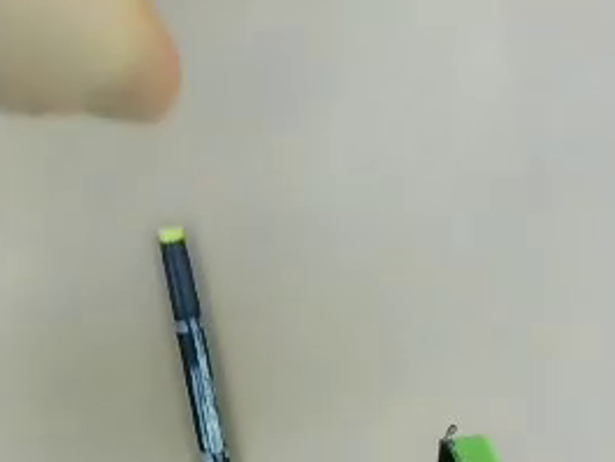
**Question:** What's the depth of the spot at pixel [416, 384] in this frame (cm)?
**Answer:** Roughly 31.9 cm.

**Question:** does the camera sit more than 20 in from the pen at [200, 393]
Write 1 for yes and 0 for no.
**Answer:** 0

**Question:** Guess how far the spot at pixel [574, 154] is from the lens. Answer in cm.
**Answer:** The camera is 31.0 cm from the spot at pixel [574, 154].

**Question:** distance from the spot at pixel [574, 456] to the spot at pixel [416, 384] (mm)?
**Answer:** 77 mm or so.

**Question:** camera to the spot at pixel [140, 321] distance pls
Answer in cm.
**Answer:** Approximately 31.0 cm.

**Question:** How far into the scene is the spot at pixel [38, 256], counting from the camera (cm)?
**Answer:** Roughly 30.4 cm.

